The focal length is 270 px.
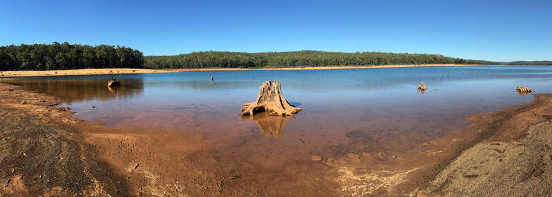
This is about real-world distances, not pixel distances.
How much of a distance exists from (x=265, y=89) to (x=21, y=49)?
9248cm

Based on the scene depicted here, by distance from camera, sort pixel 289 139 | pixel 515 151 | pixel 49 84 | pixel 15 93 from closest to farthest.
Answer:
pixel 515 151, pixel 289 139, pixel 15 93, pixel 49 84

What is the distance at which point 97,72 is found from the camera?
6354 cm

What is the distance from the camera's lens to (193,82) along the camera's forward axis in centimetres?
3486

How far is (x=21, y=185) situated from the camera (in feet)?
13.5

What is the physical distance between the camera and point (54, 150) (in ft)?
18.5

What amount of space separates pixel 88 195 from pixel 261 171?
2.78 meters

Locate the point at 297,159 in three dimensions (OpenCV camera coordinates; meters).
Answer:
(0.46, 1.33, 5.79)

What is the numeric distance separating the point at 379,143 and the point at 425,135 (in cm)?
175

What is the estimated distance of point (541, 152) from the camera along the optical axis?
13.0 ft

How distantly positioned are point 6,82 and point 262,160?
42.1 metres

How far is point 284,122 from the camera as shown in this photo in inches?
376

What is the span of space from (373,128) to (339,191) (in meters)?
4.55

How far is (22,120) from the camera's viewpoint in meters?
8.41

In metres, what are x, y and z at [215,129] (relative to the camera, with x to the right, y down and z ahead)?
(-1.92, 0.99, 8.42)

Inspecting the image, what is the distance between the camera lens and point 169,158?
579cm

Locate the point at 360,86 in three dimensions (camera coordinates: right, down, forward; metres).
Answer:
(7.64, -1.03, 23.88)

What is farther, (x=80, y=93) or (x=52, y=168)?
(x=80, y=93)

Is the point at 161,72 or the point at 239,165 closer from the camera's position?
the point at 239,165

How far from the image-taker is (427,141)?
6897 mm

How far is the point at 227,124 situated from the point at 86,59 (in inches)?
3415

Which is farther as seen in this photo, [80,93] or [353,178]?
[80,93]

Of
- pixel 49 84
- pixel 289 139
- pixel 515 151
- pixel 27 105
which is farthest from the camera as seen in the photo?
pixel 49 84
